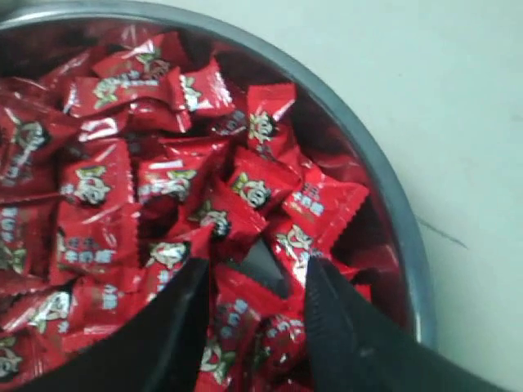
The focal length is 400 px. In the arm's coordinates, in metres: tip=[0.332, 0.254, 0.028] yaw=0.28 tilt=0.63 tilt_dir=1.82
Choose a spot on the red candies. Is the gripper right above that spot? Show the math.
Red candies: at (97, 184)
Going straight down, the gripper lands at: (255, 285)
Offset right in the image ≈ -0.058 m
Offset up in the image ≈ 0.034 m
Image right, in the arm's axes = (cos(yaw), sin(yaw)) = (cos(0.28), sin(0.28)) = (0.961, 0.276)
Image up, in the arm's axes = (-sin(yaw), cos(yaw)) = (-0.276, 0.961)
Move = offset right × image right + offset up × image up = -0.058 × (0.961, 0.276) + 0.034 × (-0.276, 0.961) = (-0.065, 0.017) m
Target = tip + move = (0.332, 0.254) + (-0.065, 0.017) = (0.267, 0.271) m
Length of the move = √((-0.065)² + 0.017²) = 0.067 m
Lined up (within 0.02 m)? 0.067 ≥ 0.02, so no
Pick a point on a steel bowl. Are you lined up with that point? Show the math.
Steel bowl: at (368, 151)
Going straight down, the gripper lands at: (255, 285)
Offset right in the image ≈ 0.040 m
Offset up in the image ≈ 0.048 m
Image right, in the arm's axes = (cos(yaw), sin(yaw)) = (cos(0.28), sin(0.28)) = (0.961, 0.276)
Image up, in the arm's axes = (-sin(yaw), cos(yaw)) = (-0.276, 0.961)
Move = offset right × image right + offset up × image up = 0.040 × (0.961, 0.276) + 0.048 × (-0.276, 0.961) = (0.025, 0.057) m
Target = tip + move = (0.332, 0.254) + (0.025, 0.057) = (0.357, 0.311) m
Length of the move = √(0.025² + 0.057²) = 0.062 m
Lined up (within 0.02 m)? 0.062 ≥ 0.02, so no
